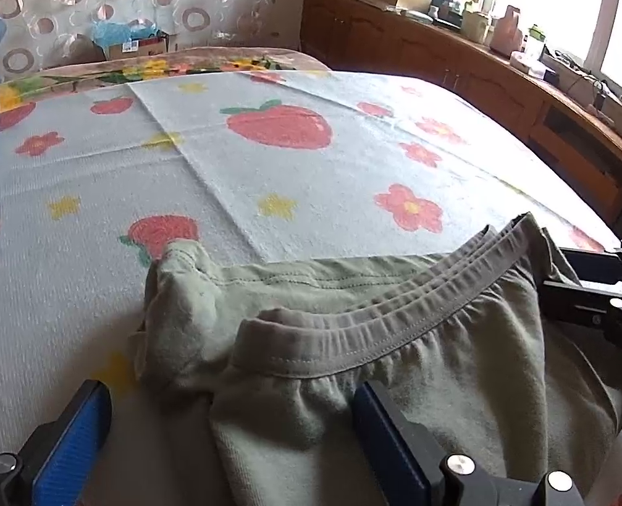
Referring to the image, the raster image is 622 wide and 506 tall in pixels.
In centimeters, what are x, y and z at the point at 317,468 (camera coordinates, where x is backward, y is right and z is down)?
(-9.3, 0.4, 5.8)

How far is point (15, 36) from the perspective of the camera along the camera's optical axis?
45.80 inches

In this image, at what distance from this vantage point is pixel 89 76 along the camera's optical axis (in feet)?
3.093

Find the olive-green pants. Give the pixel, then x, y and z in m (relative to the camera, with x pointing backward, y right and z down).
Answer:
(395,372), at (-0.117, 0.028, 0.037)

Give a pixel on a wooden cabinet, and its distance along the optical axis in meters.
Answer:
(488, 63), 1.231 meters

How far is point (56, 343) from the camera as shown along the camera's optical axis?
0.113m

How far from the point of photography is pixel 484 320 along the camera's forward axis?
139 millimetres

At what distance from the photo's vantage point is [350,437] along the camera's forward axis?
4.03 inches

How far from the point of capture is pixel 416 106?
1.198ft

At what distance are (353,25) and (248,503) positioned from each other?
6.801ft

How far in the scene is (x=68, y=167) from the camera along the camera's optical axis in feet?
0.623

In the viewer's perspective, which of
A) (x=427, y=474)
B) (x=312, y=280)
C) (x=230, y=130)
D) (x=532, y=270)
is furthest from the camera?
(x=230, y=130)

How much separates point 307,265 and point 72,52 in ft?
6.400

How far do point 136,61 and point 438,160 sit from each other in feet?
3.912

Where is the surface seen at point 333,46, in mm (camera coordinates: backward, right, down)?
(-1895, 176, -1132)

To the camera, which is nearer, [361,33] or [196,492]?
[196,492]

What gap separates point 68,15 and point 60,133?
1760 mm

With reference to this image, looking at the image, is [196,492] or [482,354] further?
[482,354]

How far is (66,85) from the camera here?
0.877 metres
